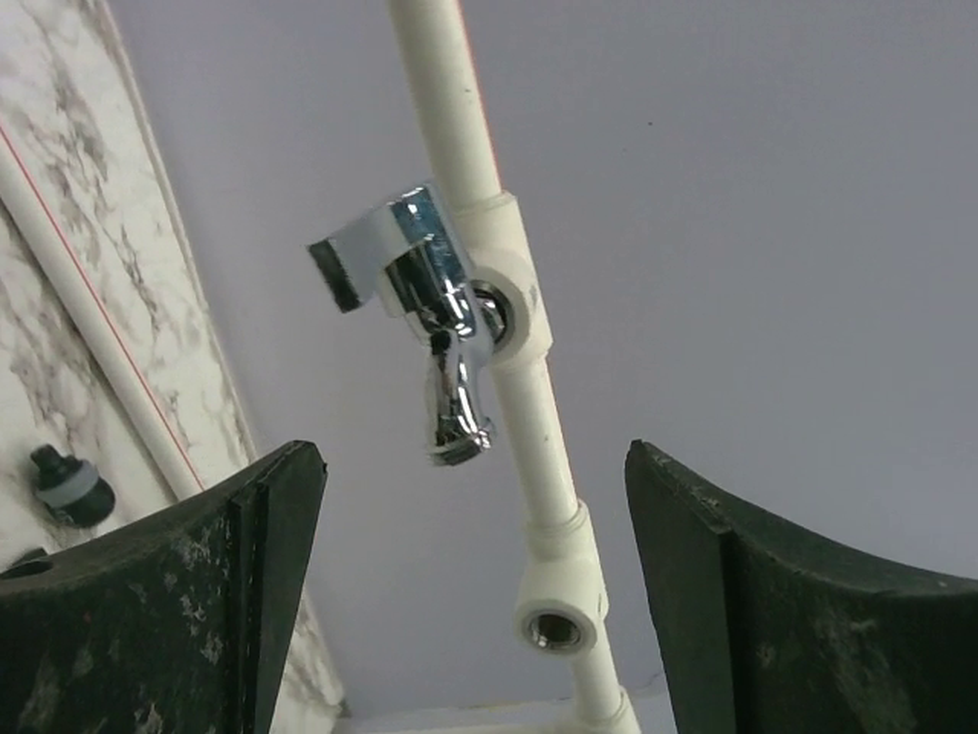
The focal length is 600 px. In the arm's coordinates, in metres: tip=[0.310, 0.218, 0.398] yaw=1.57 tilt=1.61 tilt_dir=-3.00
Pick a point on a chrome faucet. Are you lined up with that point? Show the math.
Chrome faucet: pixel (402, 253)
Spot straight below the gripper: (465, 450)
Error right in the picture: about -0.041 m
Error up in the picture: about 0.029 m
Picture right, in the arm's axes = (cos(yaw), sin(yaw)) = (cos(1.57), sin(1.57)) = (0.001, 1.000)
Picture up, in the arm's axes = (-sin(yaw), cos(yaw)) = (-1.000, 0.001)
Move = error right * picture right + error up * picture up = -0.041 * (0.001, 1.000) + 0.029 * (-1.000, 0.001) = (-0.029, -0.041) m
Target = tip + move = (0.310, 0.218) + (-0.029, -0.041) = (0.281, 0.177) m
Length of the move = sqrt((-0.029)^2 + (-0.041)^2) = 0.050 m
Lined up (within 0.02 m)? 0.050 >= 0.02, so no
